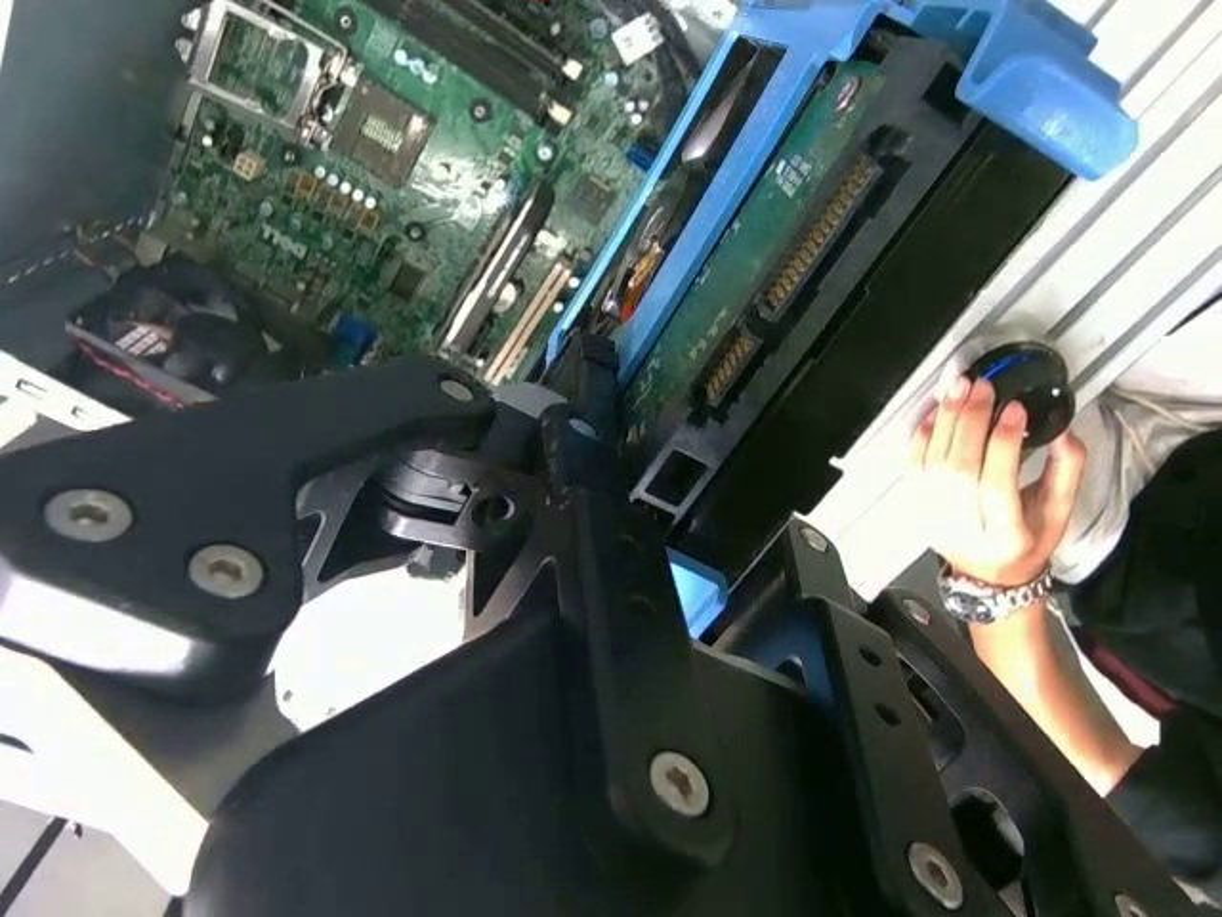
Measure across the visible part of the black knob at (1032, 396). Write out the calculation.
True size ≈ 6.1 cm
Opposite edges: (1001, 346), (1057, 435)
Apparent size = √((1057 - 1001)² + (435 - 346)²) = 105 px
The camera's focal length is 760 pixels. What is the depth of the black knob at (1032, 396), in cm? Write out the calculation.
Depth = focal length · true size / apparent size = 760 · 6.1 / 105 = 44.2 cm
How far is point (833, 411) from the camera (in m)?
0.12
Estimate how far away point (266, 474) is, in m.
0.08
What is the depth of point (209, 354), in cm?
34.4
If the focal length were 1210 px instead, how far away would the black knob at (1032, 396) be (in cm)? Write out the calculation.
Depth = focal length · true size / apparent size = 1210 · 6.1 / 105 = 70.3 cm
